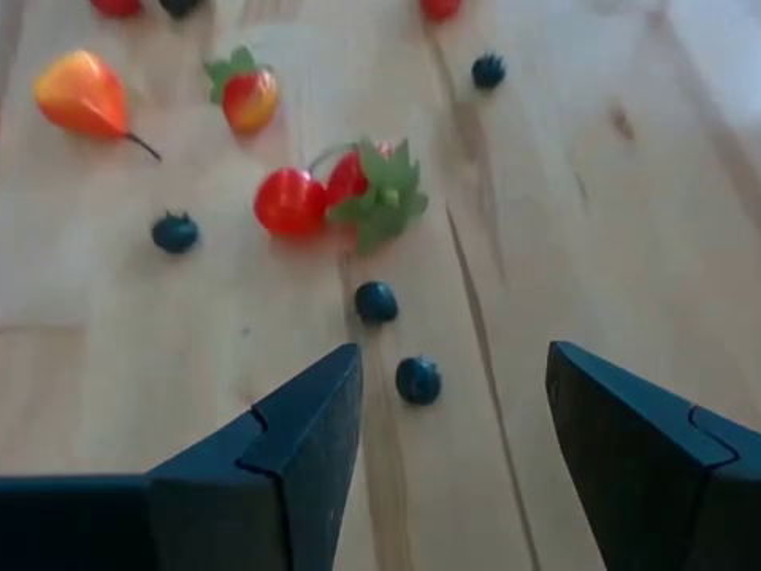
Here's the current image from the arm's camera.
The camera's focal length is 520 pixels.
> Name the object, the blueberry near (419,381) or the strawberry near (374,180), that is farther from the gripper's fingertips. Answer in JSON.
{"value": "strawberry"}
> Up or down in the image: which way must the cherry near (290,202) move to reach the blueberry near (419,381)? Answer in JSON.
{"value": "down"}
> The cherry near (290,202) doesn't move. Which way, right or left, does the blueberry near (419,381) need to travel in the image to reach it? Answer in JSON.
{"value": "left"}
